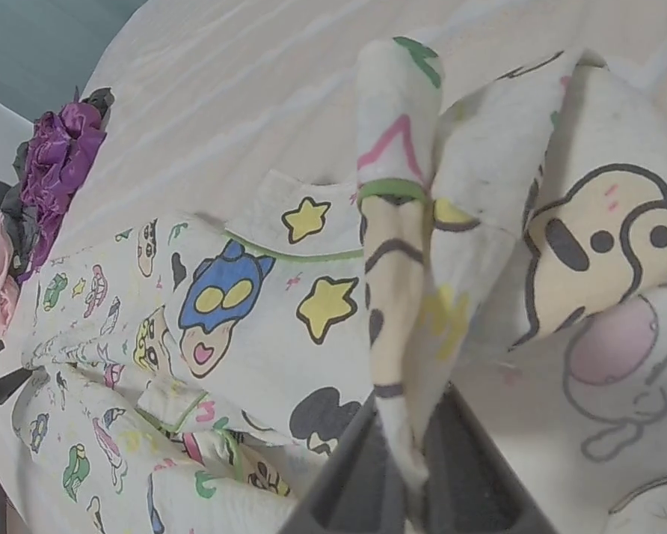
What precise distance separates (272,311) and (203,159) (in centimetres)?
18.9

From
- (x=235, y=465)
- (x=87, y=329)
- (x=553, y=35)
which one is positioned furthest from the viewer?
(x=87, y=329)

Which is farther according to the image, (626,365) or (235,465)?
(235,465)

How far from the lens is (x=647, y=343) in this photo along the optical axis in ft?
0.261

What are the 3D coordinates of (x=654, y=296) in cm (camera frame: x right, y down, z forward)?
(8.1, 1.2, 8.0)

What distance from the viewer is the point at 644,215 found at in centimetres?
7.5

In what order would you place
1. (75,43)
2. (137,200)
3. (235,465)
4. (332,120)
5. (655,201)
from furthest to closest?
(75,43) → (137,200) → (332,120) → (235,465) → (655,201)

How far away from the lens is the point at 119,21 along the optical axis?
145.7 centimetres

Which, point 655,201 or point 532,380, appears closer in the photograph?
point 655,201

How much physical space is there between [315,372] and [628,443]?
0.089 meters

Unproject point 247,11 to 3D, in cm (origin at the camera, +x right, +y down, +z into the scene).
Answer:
(-10.0, -26.0, 34.9)

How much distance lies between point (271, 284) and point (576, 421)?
0.348ft

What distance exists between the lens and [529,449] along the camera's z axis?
94 mm

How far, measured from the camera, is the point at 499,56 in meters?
0.136

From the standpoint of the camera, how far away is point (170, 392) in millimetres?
190

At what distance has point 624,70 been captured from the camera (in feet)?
0.322

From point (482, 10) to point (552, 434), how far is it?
0.582ft

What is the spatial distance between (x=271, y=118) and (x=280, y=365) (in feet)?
0.552

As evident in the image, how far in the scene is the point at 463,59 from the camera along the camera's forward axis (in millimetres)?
149

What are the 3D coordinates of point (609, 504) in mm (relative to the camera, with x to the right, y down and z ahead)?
(65, 64, 77)

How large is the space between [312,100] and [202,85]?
19.2 cm

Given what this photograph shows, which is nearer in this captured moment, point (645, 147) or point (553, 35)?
point (645, 147)

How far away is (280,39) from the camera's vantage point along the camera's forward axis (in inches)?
10.70
